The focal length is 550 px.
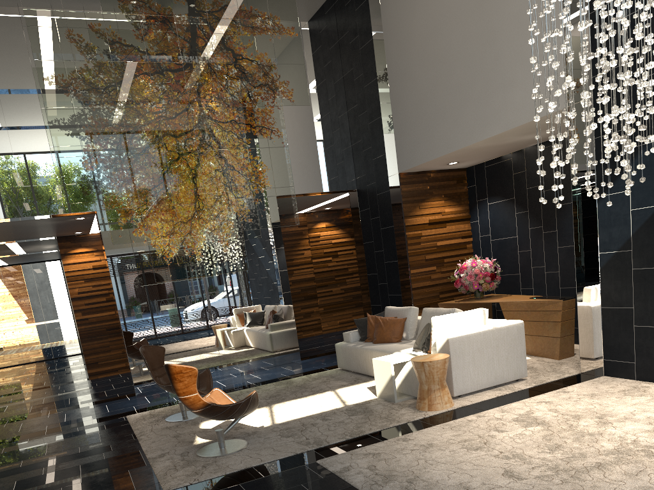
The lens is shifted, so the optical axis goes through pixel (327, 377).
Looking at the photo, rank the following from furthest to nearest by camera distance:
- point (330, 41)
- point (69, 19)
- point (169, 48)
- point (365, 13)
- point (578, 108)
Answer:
point (330, 41)
point (365, 13)
point (169, 48)
point (69, 19)
point (578, 108)

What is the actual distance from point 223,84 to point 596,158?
5.05m

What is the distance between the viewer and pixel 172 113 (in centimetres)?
744

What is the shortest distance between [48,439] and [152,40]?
531 cm

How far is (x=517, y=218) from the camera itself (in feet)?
27.0

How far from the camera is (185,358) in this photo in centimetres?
883

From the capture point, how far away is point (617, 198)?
5335 mm

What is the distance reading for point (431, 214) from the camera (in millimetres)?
8828

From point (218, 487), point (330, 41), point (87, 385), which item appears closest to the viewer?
point (218, 487)

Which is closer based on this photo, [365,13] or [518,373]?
[518,373]

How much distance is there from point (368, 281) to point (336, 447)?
5.76 metres

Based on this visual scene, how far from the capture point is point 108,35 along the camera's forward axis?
7.00m

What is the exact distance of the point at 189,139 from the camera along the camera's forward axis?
24.8 feet

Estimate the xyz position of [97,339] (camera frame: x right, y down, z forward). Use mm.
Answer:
(-4561, -744, 10939)

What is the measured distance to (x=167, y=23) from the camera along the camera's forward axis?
7.27 metres

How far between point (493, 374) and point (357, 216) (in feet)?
16.5

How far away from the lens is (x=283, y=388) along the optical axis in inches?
298

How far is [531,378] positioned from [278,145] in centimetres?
493

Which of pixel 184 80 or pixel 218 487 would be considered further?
pixel 184 80

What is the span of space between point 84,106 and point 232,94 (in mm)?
1978

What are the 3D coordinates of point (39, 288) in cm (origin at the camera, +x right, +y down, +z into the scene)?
(-828, -255, 1585)

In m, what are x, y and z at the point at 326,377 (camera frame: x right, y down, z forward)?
(-0.01, 0.00, 7.89)

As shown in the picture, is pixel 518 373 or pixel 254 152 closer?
pixel 518 373
